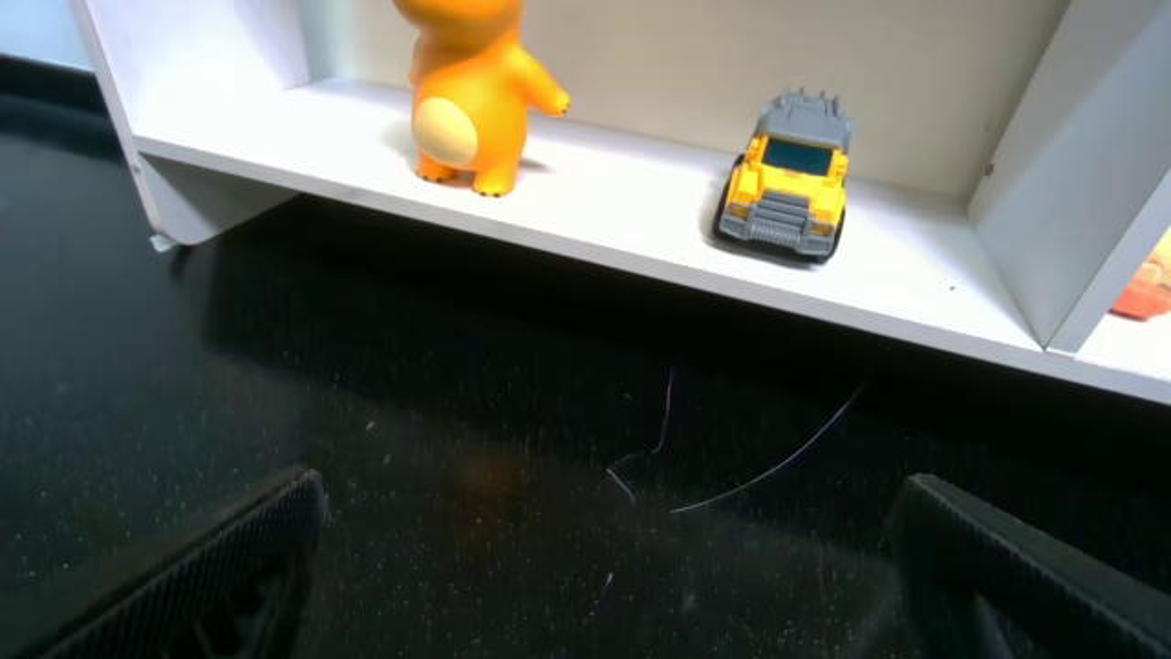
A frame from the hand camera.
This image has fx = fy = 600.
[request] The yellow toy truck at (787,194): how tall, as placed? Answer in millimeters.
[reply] ~67 millimetres.
